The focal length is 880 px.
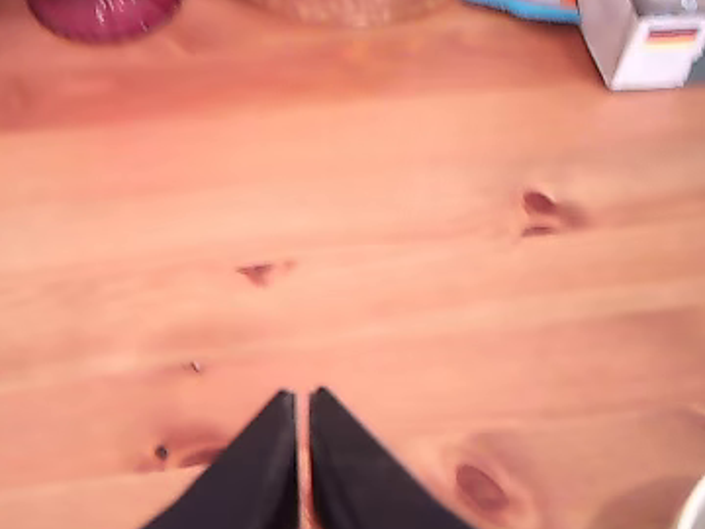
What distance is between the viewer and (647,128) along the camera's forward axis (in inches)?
19.37

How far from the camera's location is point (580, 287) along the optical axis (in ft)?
1.398

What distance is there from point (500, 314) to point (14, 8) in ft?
1.149

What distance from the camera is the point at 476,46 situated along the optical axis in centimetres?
52.7

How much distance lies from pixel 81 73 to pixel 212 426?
0.781 ft

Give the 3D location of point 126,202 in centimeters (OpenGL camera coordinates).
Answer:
(-11.5, 3.1, -44.2)

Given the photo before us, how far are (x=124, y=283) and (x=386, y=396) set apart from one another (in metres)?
0.134

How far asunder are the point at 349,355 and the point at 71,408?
0.402 ft

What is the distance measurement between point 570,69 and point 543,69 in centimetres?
1.5

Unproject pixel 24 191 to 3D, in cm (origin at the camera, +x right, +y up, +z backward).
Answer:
(-16.9, 3.8, -44.2)

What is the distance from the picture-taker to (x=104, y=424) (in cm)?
37.1

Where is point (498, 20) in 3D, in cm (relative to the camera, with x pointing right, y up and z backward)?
(8.8, 14.9, -54.3)

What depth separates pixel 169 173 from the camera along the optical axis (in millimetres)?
455

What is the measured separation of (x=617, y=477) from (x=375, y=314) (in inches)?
4.68

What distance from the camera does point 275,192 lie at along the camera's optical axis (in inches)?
17.74

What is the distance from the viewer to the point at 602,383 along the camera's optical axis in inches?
15.64

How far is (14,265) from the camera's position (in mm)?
415

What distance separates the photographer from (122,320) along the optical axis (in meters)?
0.401
